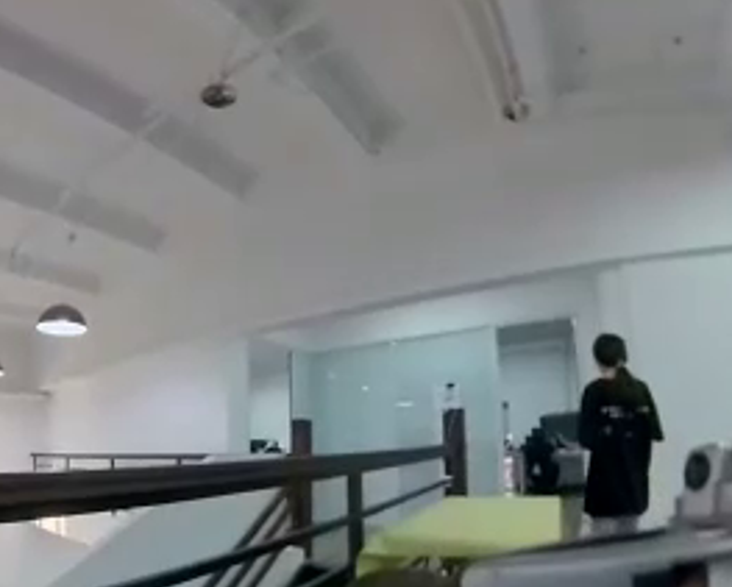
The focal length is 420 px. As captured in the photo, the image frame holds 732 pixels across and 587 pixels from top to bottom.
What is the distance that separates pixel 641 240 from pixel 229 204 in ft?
12.38

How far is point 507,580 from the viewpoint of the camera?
12.8 centimetres

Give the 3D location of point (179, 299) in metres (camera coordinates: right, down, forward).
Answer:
(-2.087, -0.003, 4.512)

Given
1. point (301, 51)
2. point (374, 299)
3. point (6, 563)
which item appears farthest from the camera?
point (6, 563)

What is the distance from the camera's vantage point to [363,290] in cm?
357.0

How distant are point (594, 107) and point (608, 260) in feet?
3.92

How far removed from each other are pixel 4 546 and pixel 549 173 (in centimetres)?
850.0

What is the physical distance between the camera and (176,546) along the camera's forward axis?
2025mm

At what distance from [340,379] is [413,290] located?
2440 millimetres

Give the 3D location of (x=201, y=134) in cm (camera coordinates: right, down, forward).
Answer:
(-140.0, -146.4, 361.5)

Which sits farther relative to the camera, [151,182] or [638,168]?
[151,182]

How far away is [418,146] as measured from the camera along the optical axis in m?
3.69

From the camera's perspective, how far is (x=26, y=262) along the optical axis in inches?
169.11

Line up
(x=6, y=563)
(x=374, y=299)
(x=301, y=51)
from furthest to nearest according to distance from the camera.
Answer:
(x=6, y=563), (x=374, y=299), (x=301, y=51)

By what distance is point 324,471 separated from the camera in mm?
1236

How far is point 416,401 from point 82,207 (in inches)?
172.89

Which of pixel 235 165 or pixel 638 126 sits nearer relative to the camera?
pixel 638 126

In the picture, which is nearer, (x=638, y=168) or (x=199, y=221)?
(x=638, y=168)

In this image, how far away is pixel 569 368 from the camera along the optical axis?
283.53 inches

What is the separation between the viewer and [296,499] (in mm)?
3168

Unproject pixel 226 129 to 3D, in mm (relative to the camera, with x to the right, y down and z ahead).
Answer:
(-1166, -1481, 3609)

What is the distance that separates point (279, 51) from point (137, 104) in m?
1.31

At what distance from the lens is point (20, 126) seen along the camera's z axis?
291.2 cm
